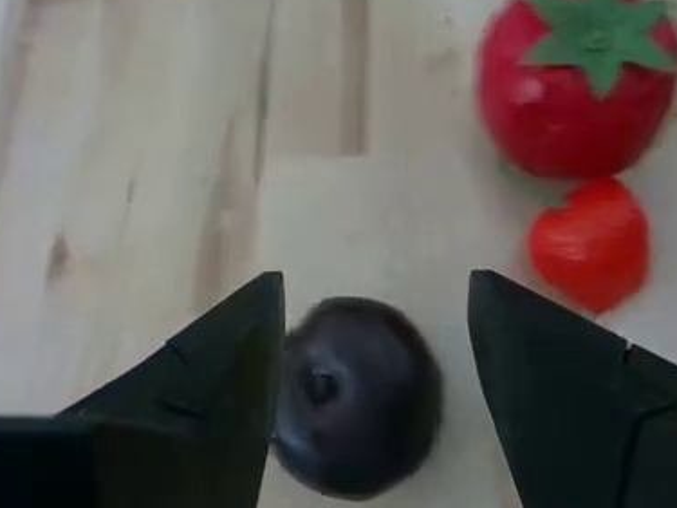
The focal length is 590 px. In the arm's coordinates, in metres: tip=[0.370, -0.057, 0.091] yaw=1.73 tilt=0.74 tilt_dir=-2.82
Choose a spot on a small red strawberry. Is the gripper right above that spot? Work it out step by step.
Small red strawberry: at (587, 244)
Where the gripper would land: (394, 338)
Error right in the image ≈ 0.060 m
Error up in the image ≈ 0.029 m
Image right, in the arm's axes = (cos(yaw), sin(yaw)) = (cos(1.73), sin(1.73)) = (-0.159, 0.987)
Image up, in the arm's axes = (-sin(yaw), cos(yaw)) = (-0.987, -0.159)
Move = error right · image right + error up · image up = 0.060 · (-0.159, 0.987) + 0.029 · (-0.987, -0.159) = (-0.038, 0.055) m
New position = tip + move = (0.370, -0.057) + (-0.038, 0.055) = (0.332, -0.002) m
Distance to move = √((-0.038)² + 0.055²) = 0.067 m
Lined up (within 0.02 m)? 0.067 ≥ 0.02, so no
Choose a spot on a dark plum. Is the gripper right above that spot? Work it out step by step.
Dark plum: at (360, 404)
Where the gripper would land: (394, 338)
Error right in the image ≈ -0.010 m
Error up in the image ≈ -0.019 m
Image right, in the arm's axes = (cos(yaw), sin(yaw)) = (cos(1.73), sin(1.73)) = (-0.159, 0.987)
Image up, in the arm's axes = (-sin(yaw), cos(yaw)) = (-0.987, -0.159)
Move = error right · image right + error up · image up = -0.010 · (-0.159, 0.987) + (-0.019) · (-0.987, -0.159) = (0.020, -0.007) m
New position = tip + move = (0.370, -0.057) + (0.020, -0.007) = (0.390, -0.064) m
Distance to move = √(0.020² + (-0.007)²) = 0.021 m
Lined up (within 0.02 m)? 0.021 ≥ 0.02, so no
